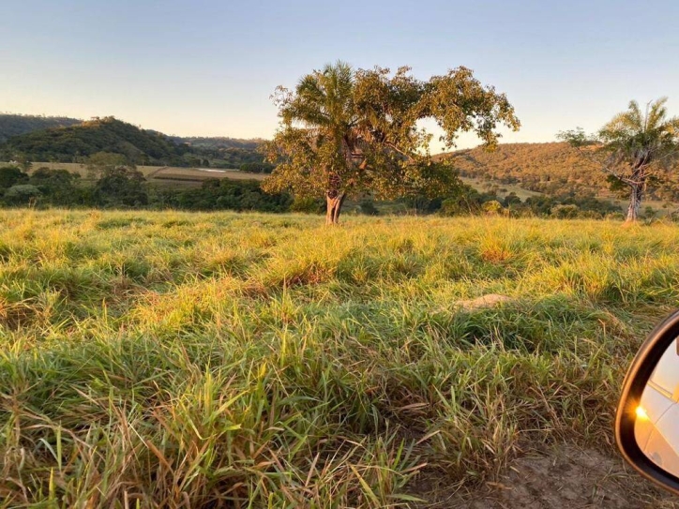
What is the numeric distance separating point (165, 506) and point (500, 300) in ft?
9.03

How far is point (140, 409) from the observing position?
5.49ft

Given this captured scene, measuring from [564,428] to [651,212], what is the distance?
24.4 meters

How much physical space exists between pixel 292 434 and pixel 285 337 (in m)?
0.66

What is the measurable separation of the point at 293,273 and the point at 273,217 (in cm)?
1202

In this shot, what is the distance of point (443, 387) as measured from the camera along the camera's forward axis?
79.8 inches

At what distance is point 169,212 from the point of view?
14266mm

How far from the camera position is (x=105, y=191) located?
1587 inches

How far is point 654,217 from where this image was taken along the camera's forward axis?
15.9m

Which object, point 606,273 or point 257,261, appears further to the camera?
point 257,261

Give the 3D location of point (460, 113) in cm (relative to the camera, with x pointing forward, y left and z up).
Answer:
(1052, -344, 402)

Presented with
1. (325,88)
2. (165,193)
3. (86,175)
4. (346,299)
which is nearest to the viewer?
(346,299)

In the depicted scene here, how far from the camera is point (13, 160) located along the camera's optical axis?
2085 inches

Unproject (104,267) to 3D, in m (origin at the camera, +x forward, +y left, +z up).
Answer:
(4.54, 2.90, -0.16)

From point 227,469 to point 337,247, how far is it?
391 cm

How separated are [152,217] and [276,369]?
1138 cm

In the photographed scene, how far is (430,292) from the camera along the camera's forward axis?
3.80m

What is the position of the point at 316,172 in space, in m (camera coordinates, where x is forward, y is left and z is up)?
(12.17, 0.76, 2.73)

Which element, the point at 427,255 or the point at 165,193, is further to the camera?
the point at 165,193

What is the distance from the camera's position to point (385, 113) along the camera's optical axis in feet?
39.8

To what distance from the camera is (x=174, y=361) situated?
2.04m

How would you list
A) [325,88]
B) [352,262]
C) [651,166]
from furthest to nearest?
[651,166]
[325,88]
[352,262]

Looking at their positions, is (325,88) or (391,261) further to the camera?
(325,88)
